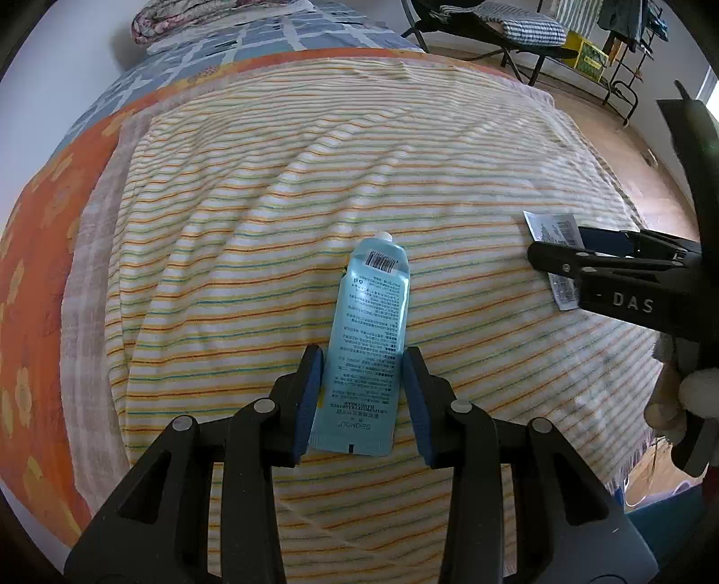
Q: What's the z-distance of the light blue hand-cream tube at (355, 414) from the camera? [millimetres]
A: 106 millimetres.
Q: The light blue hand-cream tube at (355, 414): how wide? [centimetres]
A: 3.3 centimetres.
